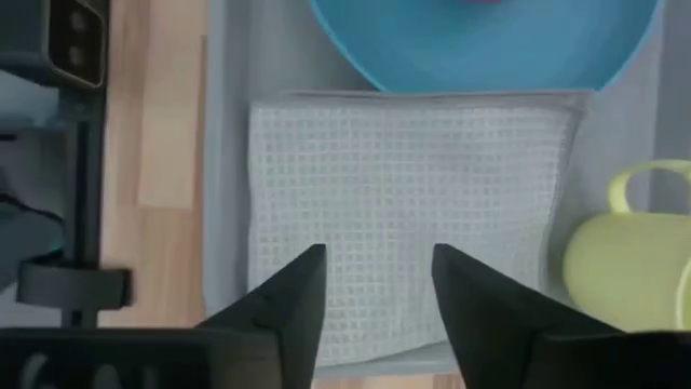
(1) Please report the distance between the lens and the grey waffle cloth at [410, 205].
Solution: 0.232 m from the camera.
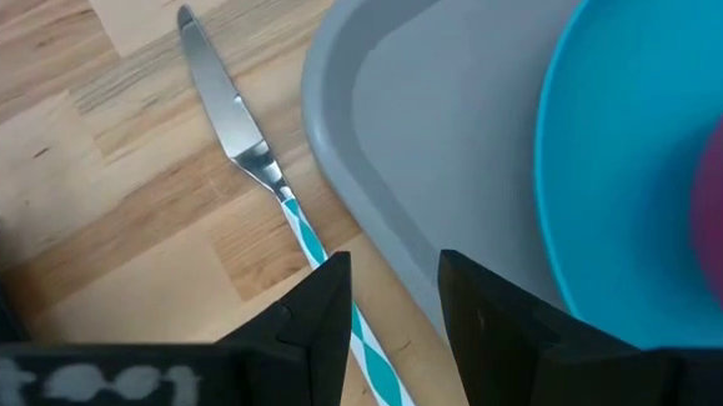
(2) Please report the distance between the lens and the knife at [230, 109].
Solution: 0.193 m from the camera.
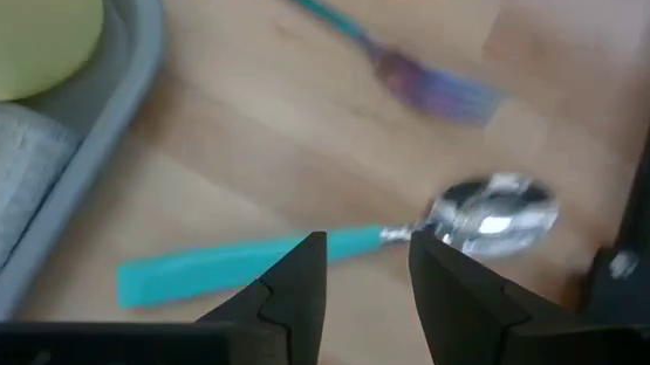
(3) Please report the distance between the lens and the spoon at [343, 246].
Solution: 0.175 m from the camera.
